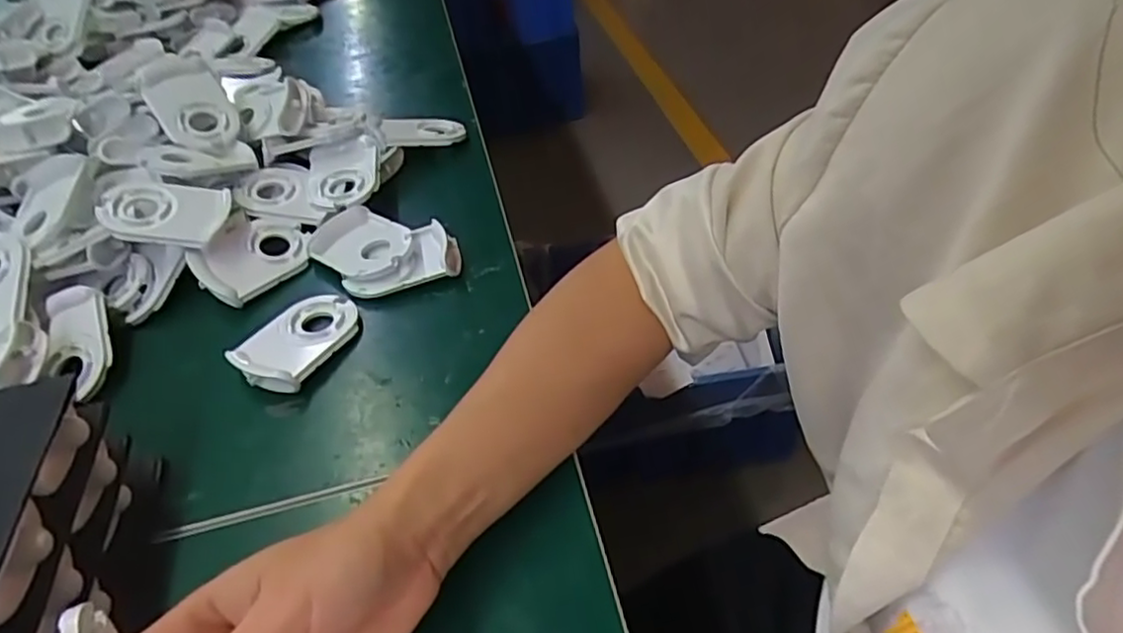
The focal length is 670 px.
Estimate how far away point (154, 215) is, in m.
0.48
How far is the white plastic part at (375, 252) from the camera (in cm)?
49.4
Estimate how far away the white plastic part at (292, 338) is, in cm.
44.3
